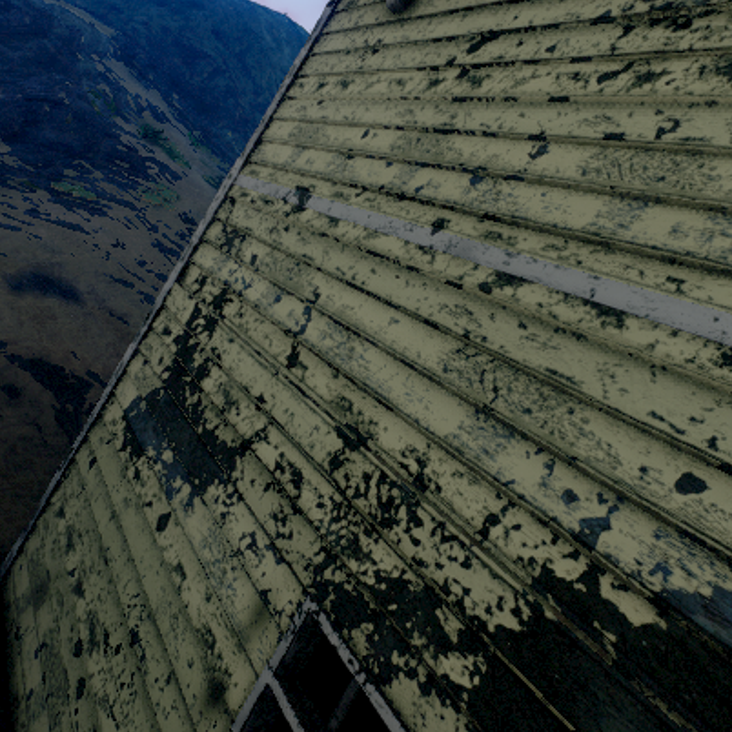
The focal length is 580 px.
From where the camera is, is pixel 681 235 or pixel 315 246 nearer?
pixel 681 235

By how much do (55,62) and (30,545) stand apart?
2697cm

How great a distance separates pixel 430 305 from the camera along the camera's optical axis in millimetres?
2732

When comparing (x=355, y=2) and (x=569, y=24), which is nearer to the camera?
(x=569, y=24)

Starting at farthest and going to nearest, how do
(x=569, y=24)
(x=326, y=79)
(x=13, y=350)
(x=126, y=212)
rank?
(x=126, y=212), (x=13, y=350), (x=326, y=79), (x=569, y=24)

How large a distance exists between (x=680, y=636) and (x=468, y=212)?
1.89 metres

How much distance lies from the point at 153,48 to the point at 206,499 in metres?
39.4

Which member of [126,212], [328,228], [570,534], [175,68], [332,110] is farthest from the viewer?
[175,68]

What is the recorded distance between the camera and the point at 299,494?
291cm

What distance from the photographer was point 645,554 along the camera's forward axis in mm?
1753

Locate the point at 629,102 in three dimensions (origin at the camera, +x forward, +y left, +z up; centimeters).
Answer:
(234, -111, 111)

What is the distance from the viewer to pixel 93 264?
47.9 ft

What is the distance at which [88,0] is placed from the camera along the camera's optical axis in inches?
1408

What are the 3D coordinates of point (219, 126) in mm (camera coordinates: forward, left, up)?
(33790, 8755, 14384)

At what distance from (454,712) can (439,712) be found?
0.06 metres

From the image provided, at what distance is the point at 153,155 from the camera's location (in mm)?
23156

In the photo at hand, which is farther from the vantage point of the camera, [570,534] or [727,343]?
[570,534]

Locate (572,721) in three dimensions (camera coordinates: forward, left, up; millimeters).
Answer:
(1743, -587, -999)

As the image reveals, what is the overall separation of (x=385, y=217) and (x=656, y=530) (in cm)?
210

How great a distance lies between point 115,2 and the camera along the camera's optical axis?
3662 centimetres

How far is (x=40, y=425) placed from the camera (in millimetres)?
9804

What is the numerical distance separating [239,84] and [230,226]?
126 feet

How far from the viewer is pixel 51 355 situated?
10.9 meters
